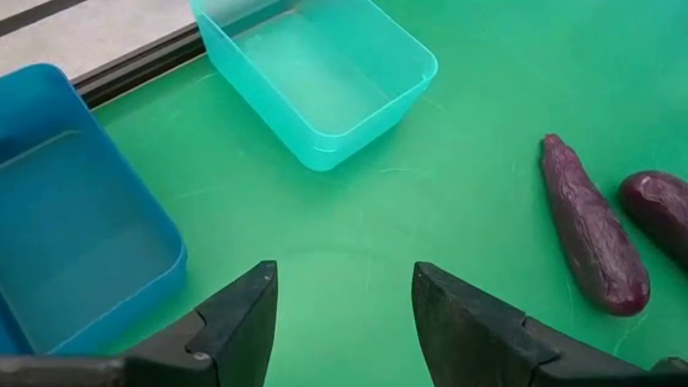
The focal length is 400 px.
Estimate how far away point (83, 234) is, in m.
0.29
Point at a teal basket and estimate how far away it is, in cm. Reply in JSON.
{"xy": [328, 69], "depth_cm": 37.6}
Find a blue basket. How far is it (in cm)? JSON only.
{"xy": [43, 245], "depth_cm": 28.1}
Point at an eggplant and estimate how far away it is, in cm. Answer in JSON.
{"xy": [602, 255], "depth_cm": 29.4}
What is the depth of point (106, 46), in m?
1.29
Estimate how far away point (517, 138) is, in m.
0.37
